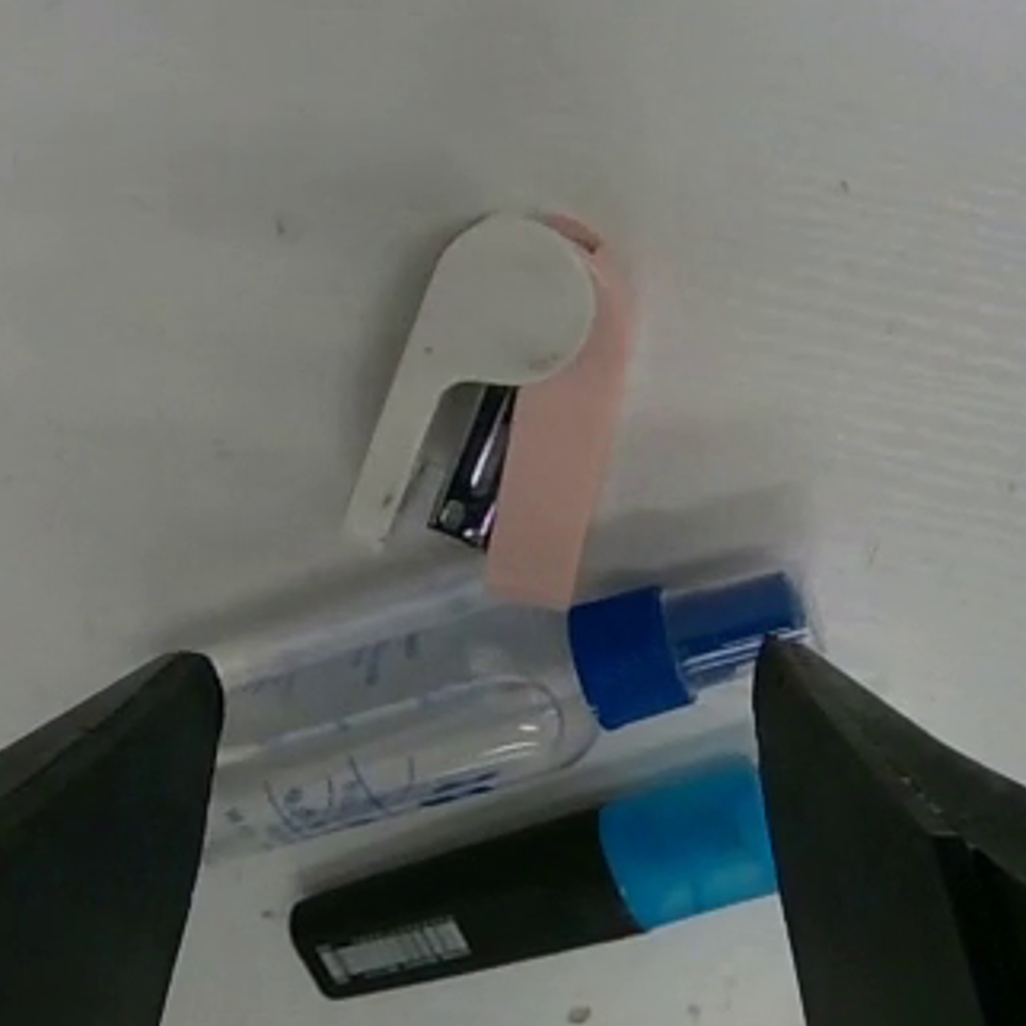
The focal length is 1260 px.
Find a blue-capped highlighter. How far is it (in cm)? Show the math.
Position in the image: (667, 852)
Edge pixels: (516, 832), (554, 953)
Size in pixels = sqrt((554 - 516)^2 + (953 - 832)^2) = 127 px
Real size: about 2.5 cm
Distance from the camera = focal length * real size / size in pixels = 1260 * 2.5 / 127 = 24.8 cm
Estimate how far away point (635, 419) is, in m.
0.223
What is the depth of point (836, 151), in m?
0.203
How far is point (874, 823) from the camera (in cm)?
9.6
